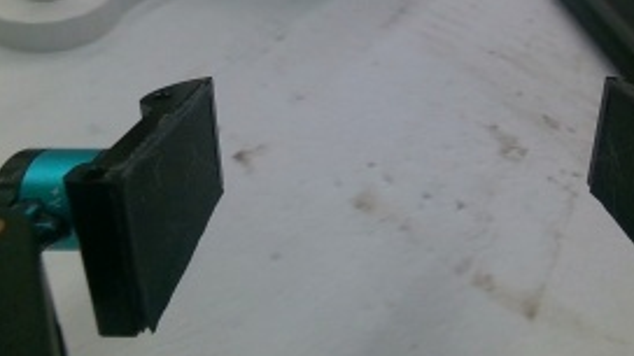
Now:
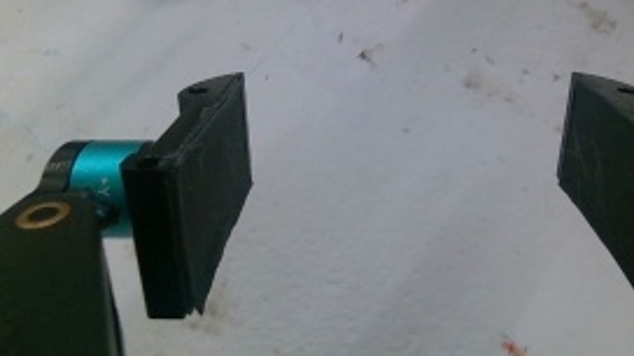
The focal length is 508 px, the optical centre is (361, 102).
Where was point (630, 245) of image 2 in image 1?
on the gripper
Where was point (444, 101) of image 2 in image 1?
[328, 222]
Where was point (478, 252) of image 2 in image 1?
out of view
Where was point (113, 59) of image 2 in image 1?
out of view
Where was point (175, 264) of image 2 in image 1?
on the gripper
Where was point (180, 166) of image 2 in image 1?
on the gripper
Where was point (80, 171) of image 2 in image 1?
on the gripper
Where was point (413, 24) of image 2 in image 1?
[305, 126]
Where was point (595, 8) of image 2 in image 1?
[505, 132]
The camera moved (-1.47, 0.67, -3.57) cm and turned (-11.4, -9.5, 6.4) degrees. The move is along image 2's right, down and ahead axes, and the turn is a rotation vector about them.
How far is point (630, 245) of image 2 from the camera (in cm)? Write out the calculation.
Match in image 1: it moves with the camera, so can't triangulate
Estimated depth ~ 8.8 cm
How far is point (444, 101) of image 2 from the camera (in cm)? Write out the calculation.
Match in image 1: (328, 222)
Lens distortion: small
Without the rotation = (328, 222) rotated by (11.4, 9.5, -6.4) degrees = (420, 117)
Parallax in x = 420 - 444 = -24 px
Pixels from centre = 420 - 361 = 59 px
Depth = (focal length * move right - pixels from centre * move ahead) / parallax = (508 * (-1.47) - 59 * (-3.57)) / (-24) = (-746.76 - (-210.63)) / (-24) = -536.13 / (-24) = 22.3 cm
